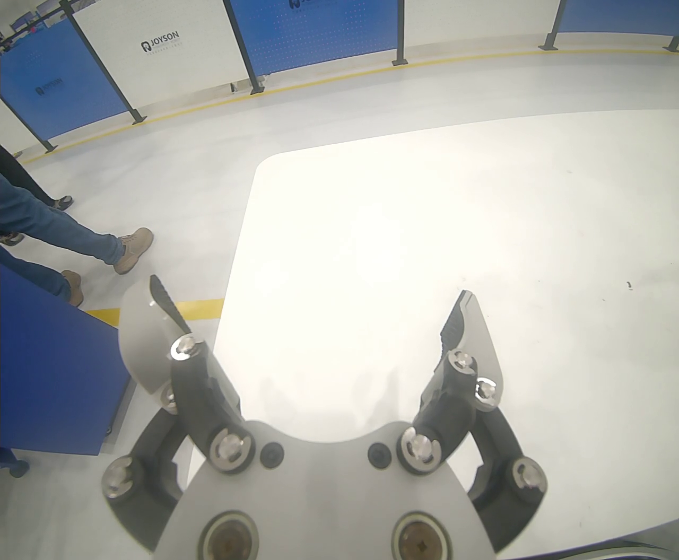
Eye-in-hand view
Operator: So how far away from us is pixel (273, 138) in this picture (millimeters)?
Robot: Its depth is about 2049 millimeters.
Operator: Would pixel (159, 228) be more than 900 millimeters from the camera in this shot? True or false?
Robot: true
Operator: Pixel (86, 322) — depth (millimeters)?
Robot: Maybe 833 millimeters.
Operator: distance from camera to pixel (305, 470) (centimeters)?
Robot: 5.7 centimeters from the camera.
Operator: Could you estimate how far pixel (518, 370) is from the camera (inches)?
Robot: It's 9.2 inches away.
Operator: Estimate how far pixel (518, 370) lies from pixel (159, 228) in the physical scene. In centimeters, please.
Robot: Roughly 195.8 centimeters.
